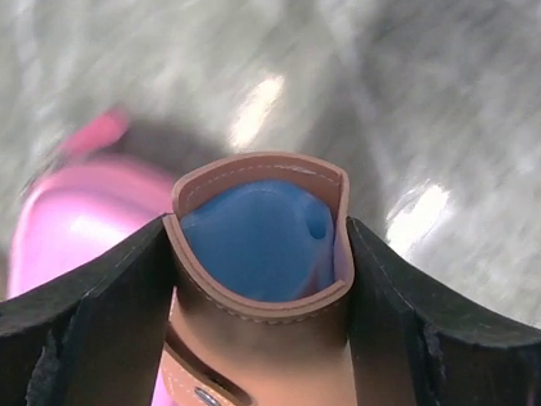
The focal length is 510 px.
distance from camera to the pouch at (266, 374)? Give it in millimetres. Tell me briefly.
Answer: Measured from the camera, the pouch at (266, 374) is 133 millimetres away.
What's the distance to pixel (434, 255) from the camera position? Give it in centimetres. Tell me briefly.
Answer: Pixel (434, 255) appears at a camera distance of 21.9 centimetres.
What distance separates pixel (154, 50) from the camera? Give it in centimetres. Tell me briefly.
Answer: In camera coordinates, pixel (154, 50) has a depth of 21.6 centimetres.
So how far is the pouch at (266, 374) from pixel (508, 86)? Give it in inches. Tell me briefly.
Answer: From the pouch at (266, 374) to pixel (508, 86) it is 5.3 inches.
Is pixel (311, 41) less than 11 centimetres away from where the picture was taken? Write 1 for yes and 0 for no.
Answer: 0
